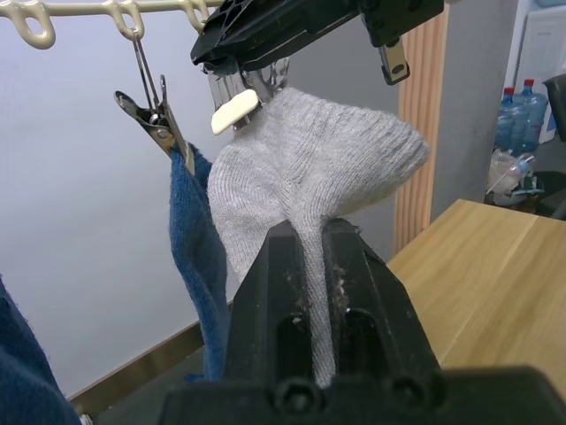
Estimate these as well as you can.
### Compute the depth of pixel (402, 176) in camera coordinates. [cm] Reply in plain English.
The z-distance from the camera to pixel (402, 176) is 10 centimeters.

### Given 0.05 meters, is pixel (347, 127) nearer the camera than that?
No.

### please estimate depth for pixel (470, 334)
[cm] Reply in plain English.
Pixel (470, 334) appears at a camera distance of 30 centimeters.

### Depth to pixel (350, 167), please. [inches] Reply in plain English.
The distance between the lens and pixel (350, 167) is 4 inches.

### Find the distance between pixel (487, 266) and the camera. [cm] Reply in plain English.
Pixel (487, 266) sits 38 centimeters from the camera.

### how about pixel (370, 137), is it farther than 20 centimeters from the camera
No.

